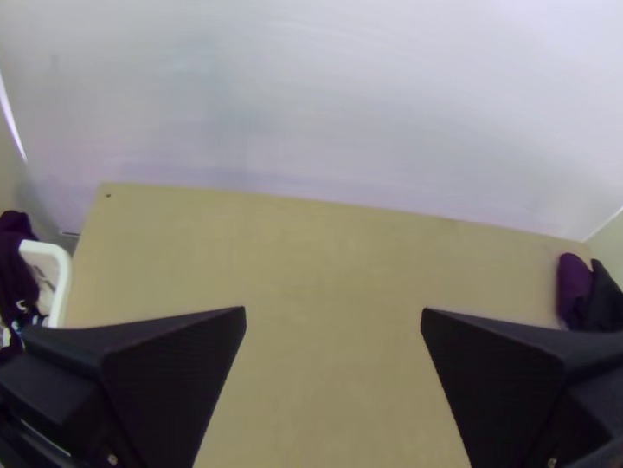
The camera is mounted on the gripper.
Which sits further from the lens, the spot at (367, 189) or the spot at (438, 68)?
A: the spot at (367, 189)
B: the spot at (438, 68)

A

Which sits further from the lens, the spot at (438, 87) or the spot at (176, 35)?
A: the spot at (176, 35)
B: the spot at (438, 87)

B

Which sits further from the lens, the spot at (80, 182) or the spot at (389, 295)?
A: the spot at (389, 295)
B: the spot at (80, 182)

B

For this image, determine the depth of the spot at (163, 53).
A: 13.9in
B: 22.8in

A

